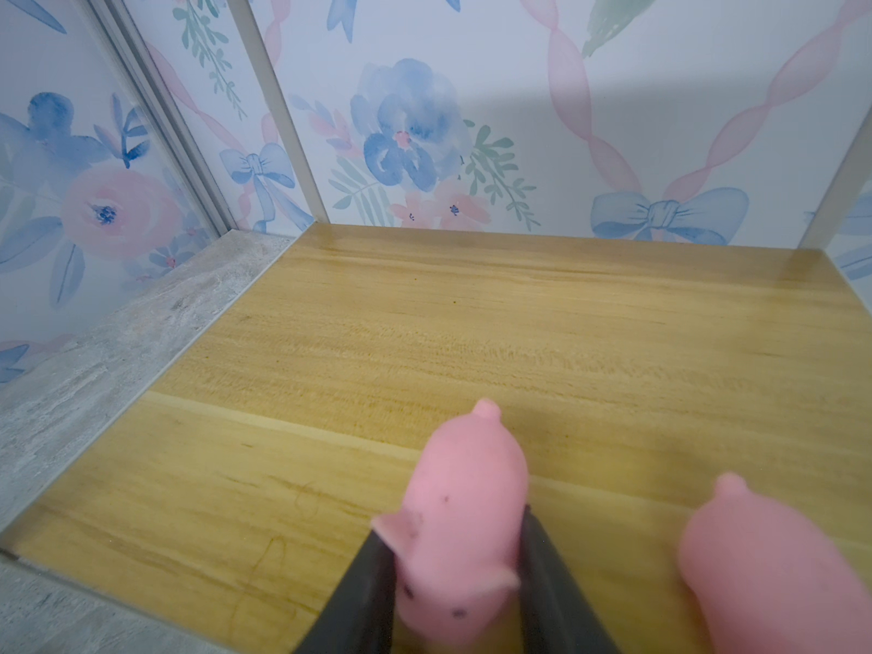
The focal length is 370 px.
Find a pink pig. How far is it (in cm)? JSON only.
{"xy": [453, 532], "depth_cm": 7.8}
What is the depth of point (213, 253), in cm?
58.4
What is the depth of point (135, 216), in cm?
55.6
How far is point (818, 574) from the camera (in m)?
0.070
